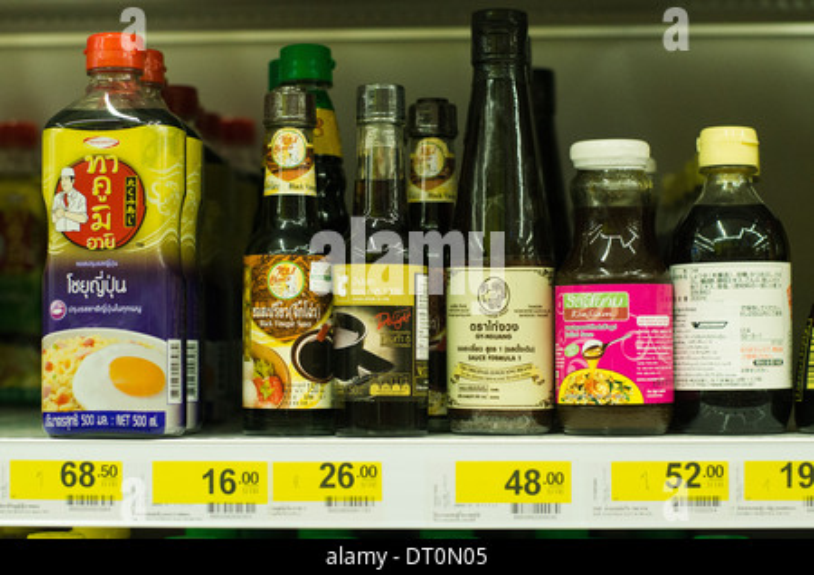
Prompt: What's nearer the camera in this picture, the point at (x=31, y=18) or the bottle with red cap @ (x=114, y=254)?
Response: the bottle with red cap @ (x=114, y=254)

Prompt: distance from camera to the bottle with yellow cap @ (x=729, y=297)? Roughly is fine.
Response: 854 mm

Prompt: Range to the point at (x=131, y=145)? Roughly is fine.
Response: 869 mm

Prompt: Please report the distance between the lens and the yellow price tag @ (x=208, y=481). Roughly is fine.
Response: 822 mm

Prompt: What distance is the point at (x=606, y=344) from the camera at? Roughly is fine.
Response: 846 mm

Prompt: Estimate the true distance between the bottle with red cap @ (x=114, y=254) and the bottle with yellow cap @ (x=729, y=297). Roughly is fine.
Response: 339 mm

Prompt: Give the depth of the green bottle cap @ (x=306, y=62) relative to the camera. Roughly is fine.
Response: 941 mm

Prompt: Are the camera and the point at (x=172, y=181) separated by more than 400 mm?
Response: yes

